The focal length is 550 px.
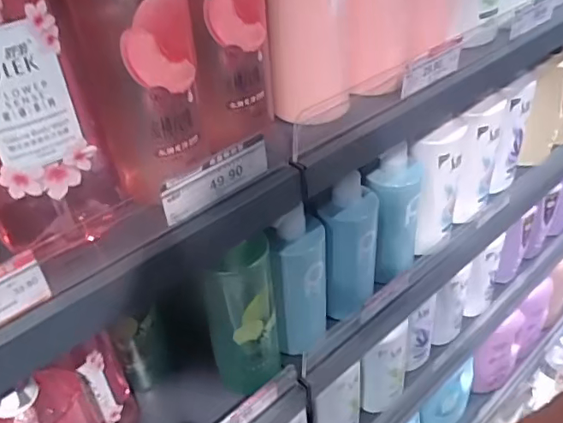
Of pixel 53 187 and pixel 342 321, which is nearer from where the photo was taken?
pixel 53 187

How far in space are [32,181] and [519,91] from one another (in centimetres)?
74.5

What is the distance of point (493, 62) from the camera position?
639 mm

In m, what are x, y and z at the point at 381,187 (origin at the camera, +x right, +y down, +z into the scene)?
(0.127, -0.031, 0.696)

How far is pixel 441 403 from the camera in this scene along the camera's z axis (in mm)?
1229

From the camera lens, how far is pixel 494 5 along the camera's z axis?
2.113 ft

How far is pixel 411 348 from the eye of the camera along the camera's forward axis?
103.6 centimetres

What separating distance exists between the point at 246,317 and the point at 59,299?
0.826 feet

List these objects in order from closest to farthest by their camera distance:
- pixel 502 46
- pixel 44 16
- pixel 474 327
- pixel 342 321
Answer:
pixel 44 16 < pixel 502 46 < pixel 342 321 < pixel 474 327

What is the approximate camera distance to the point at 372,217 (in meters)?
0.668

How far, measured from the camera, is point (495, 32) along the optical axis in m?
0.655

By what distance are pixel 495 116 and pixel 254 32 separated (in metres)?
0.493

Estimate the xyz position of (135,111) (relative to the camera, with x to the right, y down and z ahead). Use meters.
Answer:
(-0.103, -0.071, 0.387)

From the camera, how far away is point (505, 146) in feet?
2.929

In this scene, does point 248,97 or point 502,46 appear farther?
point 502,46

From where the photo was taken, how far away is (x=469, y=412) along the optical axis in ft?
4.415

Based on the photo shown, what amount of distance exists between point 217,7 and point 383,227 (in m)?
0.409

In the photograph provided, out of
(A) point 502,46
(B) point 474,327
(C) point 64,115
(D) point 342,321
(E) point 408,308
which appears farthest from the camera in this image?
(B) point 474,327

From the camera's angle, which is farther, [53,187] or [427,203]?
[427,203]

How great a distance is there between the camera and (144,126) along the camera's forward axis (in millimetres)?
393

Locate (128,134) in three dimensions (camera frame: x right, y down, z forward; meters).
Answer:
(-0.112, -0.056, 0.402)

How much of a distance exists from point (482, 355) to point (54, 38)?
119.9 cm

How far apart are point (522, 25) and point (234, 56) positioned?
1.379 feet
